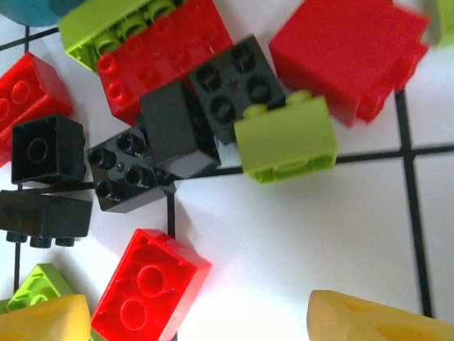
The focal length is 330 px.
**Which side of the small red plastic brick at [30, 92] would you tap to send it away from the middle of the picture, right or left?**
right

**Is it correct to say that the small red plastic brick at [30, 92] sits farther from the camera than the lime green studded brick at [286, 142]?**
yes

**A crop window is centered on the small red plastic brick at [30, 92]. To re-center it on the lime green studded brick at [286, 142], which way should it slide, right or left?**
right

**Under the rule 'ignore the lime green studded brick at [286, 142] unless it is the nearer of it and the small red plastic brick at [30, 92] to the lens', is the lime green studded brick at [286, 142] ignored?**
no

